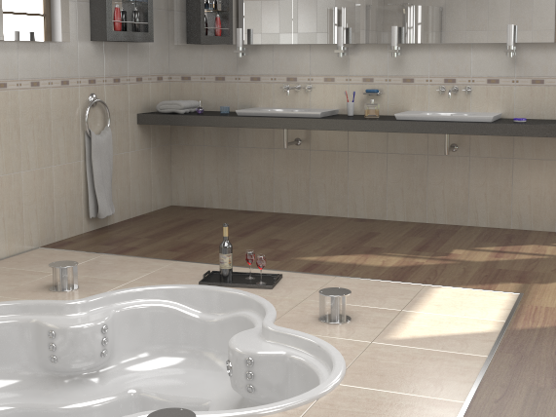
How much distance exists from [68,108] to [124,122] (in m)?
0.67

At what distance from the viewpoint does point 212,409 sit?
402cm

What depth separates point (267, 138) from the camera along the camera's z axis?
6.68m

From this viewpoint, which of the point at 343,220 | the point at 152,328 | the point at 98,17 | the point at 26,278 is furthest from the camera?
the point at 343,220

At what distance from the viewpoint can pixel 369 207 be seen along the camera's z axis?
644 centimetres

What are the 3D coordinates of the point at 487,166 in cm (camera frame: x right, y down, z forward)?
(148, -30, 605)

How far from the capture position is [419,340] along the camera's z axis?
12.2 feet

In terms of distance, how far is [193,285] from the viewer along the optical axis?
454 cm

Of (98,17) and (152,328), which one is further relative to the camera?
(98,17)

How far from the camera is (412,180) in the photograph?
628 cm

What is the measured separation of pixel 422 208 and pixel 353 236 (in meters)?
0.72

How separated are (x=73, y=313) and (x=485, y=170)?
314 centimetres

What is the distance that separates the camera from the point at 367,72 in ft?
20.6

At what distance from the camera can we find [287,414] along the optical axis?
2.97 m

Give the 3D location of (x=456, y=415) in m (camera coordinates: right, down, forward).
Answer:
(0.60, 0.70, 2.95)

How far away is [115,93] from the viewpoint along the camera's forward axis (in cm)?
623

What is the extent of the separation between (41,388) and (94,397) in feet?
0.90

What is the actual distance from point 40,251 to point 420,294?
2.44 meters

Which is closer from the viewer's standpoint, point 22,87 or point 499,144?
point 22,87

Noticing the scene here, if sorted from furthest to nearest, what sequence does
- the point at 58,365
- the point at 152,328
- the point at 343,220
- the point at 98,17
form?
the point at 343,220 > the point at 98,17 > the point at 152,328 > the point at 58,365

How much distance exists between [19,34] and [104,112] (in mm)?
1110

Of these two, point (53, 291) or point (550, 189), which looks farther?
point (550, 189)

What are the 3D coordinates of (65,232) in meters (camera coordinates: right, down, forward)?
(-1.41, 0.16, 5.82)
